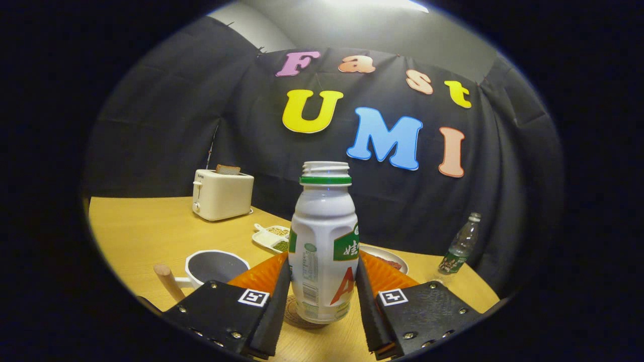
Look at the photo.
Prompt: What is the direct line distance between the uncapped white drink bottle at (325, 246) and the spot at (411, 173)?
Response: 71.7cm

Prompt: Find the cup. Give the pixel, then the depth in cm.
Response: (216, 266), 16.3cm

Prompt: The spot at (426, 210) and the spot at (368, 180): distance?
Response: 32.8cm

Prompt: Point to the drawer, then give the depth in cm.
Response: No drawer visible

